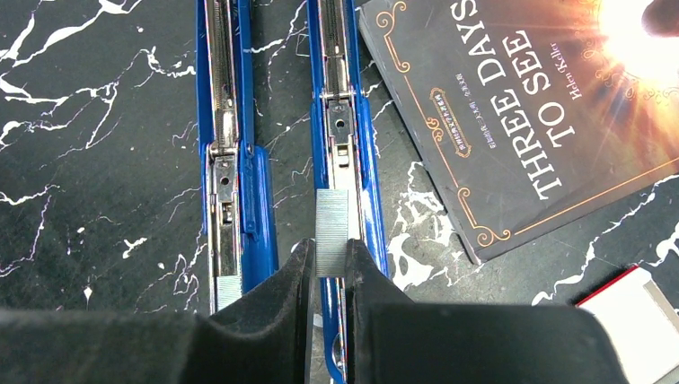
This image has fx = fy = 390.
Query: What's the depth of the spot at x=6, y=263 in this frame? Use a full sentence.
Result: From the viewpoint of this photo, the spot at x=6, y=263 is 218 mm away.
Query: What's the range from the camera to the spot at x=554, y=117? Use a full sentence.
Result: The camera is separated from the spot at x=554, y=117 by 197 mm.
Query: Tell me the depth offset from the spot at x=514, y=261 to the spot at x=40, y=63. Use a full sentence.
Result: The range offset of the spot at x=40, y=63 beyond the spot at x=514, y=261 is 32 mm.
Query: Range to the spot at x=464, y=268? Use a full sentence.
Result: From the lens, the spot at x=464, y=268 is about 200 mm away.
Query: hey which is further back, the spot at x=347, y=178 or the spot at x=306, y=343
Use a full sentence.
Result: Depth comparison of the spot at x=347, y=178 and the spot at x=306, y=343: the farther is the spot at x=347, y=178.
